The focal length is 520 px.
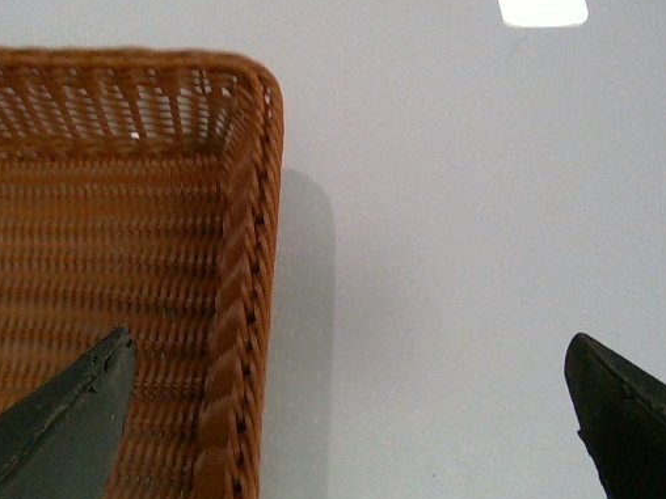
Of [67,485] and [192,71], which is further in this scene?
[192,71]

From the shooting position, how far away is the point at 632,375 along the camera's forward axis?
0.09 meters

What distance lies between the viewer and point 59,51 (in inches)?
10.59

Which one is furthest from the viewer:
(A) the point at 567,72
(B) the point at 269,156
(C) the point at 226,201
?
(A) the point at 567,72

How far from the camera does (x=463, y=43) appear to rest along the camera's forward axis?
39.1cm

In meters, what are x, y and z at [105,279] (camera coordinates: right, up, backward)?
(-0.128, -0.017, -0.288)

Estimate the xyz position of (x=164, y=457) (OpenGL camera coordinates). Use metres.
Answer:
(-0.083, -0.103, -0.257)

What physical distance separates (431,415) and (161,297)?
6.27 inches

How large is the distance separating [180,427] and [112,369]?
19.3 cm

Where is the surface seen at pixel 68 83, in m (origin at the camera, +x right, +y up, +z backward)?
(-0.146, 0.092, -0.278)

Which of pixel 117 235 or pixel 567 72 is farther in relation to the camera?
pixel 567 72

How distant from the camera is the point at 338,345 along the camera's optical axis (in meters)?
0.29

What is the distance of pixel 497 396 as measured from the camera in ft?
0.95

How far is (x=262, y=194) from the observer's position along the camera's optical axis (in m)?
0.25

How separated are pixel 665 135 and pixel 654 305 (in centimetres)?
13.0

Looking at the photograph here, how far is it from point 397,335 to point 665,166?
0.22 m

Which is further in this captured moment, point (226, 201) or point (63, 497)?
point (226, 201)

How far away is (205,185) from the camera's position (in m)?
0.31

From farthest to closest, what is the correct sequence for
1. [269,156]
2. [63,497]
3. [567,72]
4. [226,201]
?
[567,72] → [226,201] → [269,156] → [63,497]

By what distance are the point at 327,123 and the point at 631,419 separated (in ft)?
0.96

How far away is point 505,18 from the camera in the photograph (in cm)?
40.4

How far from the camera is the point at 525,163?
0.35 m

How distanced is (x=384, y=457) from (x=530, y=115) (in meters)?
0.25
